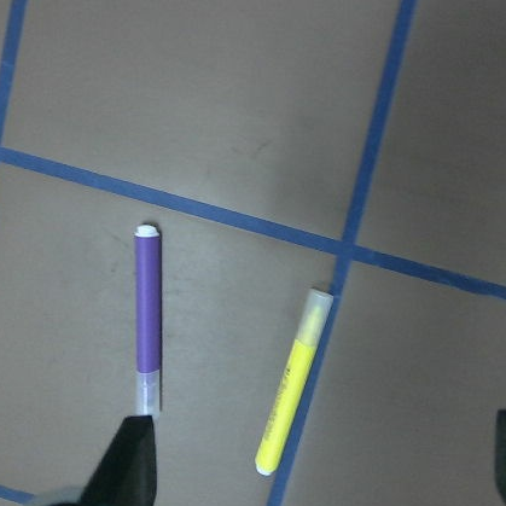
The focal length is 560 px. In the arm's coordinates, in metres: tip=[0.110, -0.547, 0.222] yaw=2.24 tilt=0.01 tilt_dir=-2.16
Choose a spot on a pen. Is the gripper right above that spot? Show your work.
Pen: at (319, 301)
Going straight down, the gripper lands at: (300, 276)
Gap right in the image ≈ 0.012 m
Gap up in the image ≈ -0.016 m
Image right, in the arm's axes = (cos(yaw), sin(yaw)) = (cos(2.24), sin(2.24)) = (-0.620, 0.784)
Image up, in the arm's axes = (-sin(yaw), cos(yaw)) = (-0.784, -0.620)
Move = gap right × image right + gap up × image up = 0.012 × (-0.620, 0.784) + (-0.016) × (-0.784, -0.620) = (0.005, 0.019) m
Target = tip + move = (0.110, -0.547) + (0.005, 0.019) = (0.115, -0.528) m
Length of the move = √(0.005² + 0.019²) = 0.01965 m
Lined up (within 0.02 m)? 0.01965 < 0.02, so yes
